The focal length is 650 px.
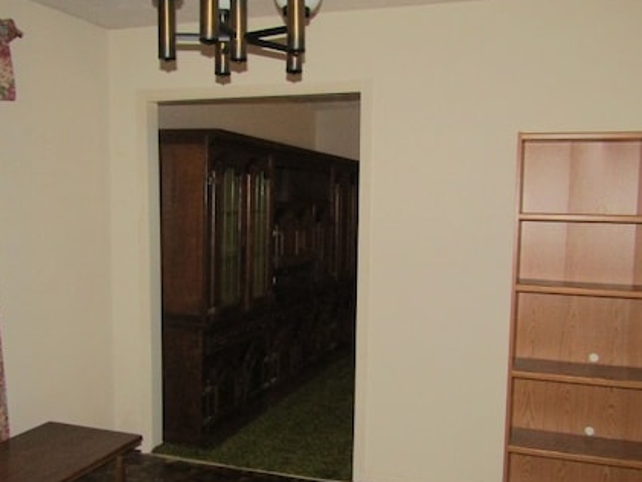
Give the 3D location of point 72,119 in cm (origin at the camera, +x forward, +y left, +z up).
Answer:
(353, 134, 65)

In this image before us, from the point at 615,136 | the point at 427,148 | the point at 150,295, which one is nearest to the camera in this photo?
the point at 615,136

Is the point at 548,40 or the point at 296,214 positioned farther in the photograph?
the point at 296,214

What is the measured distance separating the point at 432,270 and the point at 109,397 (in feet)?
6.88

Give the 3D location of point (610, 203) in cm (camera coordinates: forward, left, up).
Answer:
(298, -133, 17)

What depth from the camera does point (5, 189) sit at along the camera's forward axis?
3087mm

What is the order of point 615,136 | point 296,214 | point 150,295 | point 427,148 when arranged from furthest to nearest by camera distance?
1. point 296,214
2. point 150,295
3. point 427,148
4. point 615,136

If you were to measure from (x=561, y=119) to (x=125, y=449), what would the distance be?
99.5 inches

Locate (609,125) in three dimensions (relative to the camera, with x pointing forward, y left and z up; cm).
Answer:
(296, -130, 52)

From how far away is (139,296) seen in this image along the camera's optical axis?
3.84 metres

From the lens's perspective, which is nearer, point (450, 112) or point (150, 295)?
point (450, 112)

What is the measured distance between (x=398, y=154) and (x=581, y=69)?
0.92m

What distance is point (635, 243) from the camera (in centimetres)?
294

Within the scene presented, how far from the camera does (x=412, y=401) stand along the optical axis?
331cm

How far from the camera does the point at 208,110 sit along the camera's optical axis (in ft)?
16.0

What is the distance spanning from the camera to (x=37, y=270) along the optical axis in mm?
3286

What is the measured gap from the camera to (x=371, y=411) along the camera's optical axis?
338cm

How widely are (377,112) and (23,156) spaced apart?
5.74 ft

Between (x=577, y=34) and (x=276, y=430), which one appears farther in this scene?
(x=276, y=430)

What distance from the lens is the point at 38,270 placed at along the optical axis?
3.30 metres

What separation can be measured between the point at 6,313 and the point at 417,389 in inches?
80.6

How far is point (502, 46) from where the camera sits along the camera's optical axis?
309cm

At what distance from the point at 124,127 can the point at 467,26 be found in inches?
78.3
